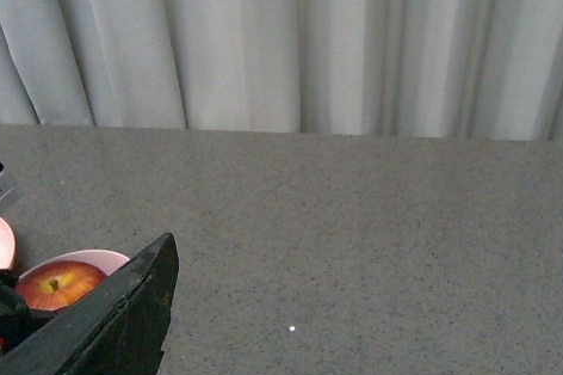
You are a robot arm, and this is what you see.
If the end effector travels 0.3 m straight along where it's pointed, does it stop short of the apple at (x=56, y=284)? (Y/N)
=> N.
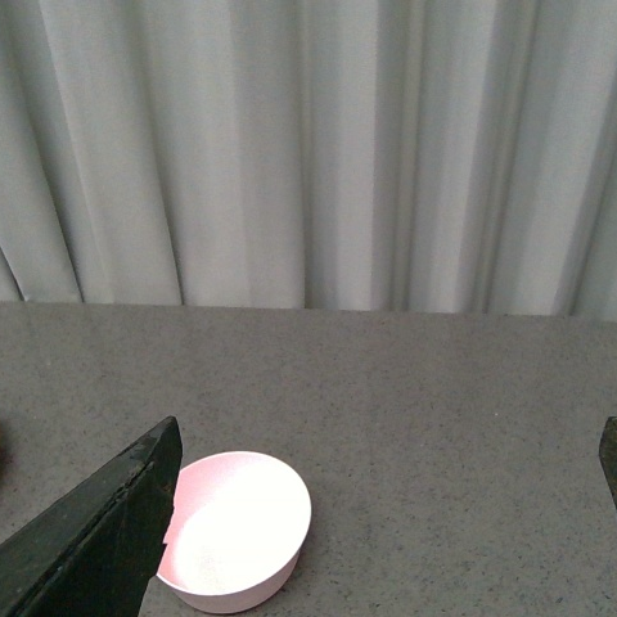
If the end effector travels 0.4 m straight along where it's pointed, does it stop short of the bowl at (x=242, y=514)? (Y/N)
=> N.
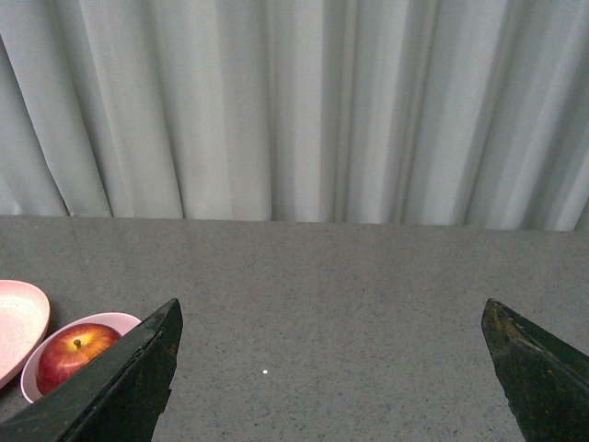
If the end effector travels 0.4 m straight along where it's pointed, does it stop short of the apple at (x=80, y=343)? (Y/N)
=> N.
